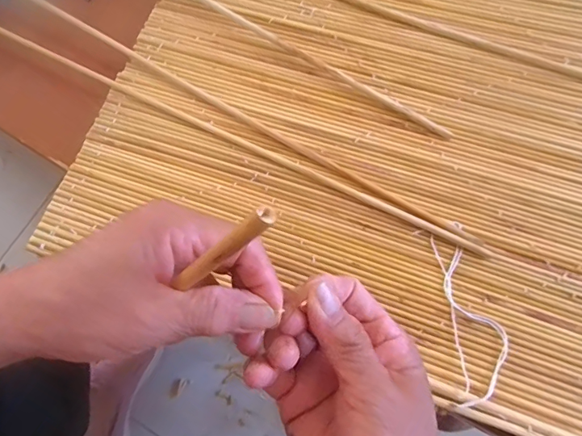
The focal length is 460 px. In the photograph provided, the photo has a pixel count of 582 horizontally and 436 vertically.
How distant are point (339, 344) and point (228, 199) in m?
0.192

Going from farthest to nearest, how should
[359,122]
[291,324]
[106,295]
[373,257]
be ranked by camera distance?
[359,122]
[373,257]
[291,324]
[106,295]

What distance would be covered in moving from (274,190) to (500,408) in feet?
0.745

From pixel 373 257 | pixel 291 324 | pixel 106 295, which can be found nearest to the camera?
pixel 106 295

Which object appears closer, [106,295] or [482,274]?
[106,295]

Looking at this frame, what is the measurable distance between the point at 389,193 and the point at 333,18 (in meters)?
0.196

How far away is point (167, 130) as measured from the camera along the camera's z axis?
1.332 ft

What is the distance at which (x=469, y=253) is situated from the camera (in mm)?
395

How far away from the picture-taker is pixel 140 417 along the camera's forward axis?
691 millimetres

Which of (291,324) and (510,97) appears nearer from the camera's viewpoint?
(291,324)

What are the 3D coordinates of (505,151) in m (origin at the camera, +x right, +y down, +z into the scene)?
(0.188, -0.061, 0.426)

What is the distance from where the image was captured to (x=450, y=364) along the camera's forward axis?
36.5 cm

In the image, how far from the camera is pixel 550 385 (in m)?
0.369

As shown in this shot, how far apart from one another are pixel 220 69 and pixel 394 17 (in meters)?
0.187

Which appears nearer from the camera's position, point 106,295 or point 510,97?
point 106,295

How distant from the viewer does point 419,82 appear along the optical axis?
446mm

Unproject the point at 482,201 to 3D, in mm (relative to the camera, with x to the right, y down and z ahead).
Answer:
(160, -16, 411)

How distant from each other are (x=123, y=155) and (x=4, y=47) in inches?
7.54

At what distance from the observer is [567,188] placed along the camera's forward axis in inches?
16.45

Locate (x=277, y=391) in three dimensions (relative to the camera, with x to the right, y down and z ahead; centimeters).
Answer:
(-0.9, 9.2, 26.0)

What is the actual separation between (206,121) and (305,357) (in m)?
0.238

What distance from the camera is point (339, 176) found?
411mm

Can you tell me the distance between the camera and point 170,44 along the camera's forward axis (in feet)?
1.441
